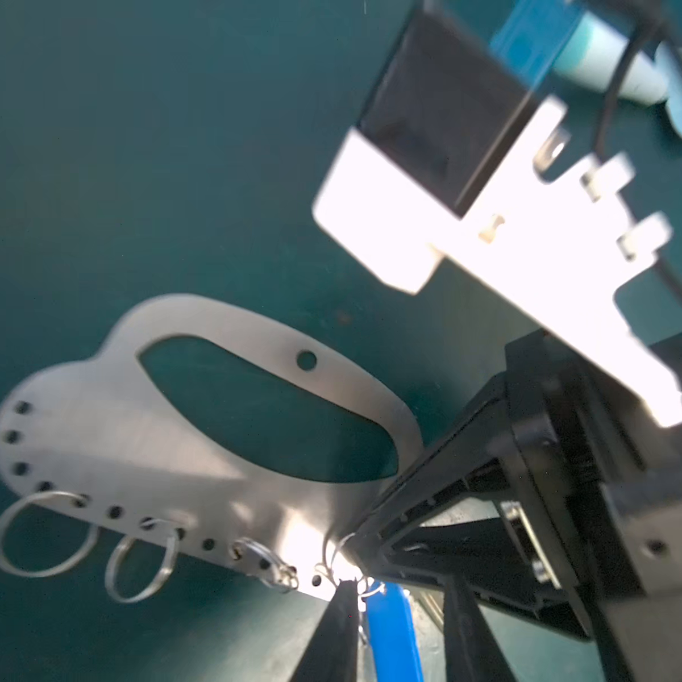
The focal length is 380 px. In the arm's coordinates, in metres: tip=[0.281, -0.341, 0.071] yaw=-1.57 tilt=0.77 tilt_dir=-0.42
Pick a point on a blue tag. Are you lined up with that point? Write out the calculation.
Blue tag: pixel (391, 632)
Spot straight below the gripper: (341, 554)
Offset right in the picture: about 0.015 m
Offset up in the picture: about -0.023 m
Picture right, in the arm's axes = (cos(yaw), sin(yaw)) = (cos(-1.57), sin(-1.57)) = (0.001, -1.000)
Picture up, in the arm's axes = (-sin(yaw), cos(yaw)) = (1.000, 0.001)
Move = offset right * picture right + offset up * picture up = 0.015 * (0.001, -1.000) + (-0.023) * (1.000, 0.001) = (-0.023, -0.015) m
Goal = tip + move = (0.281, -0.341) + (-0.023, -0.015) = (0.258, -0.356) m
Distance to move = sqrt((-0.023)^2 + (-0.015)^2) = 0.027 m
Lined up (within 0.02 m)? 0.027 >= 0.02, so no
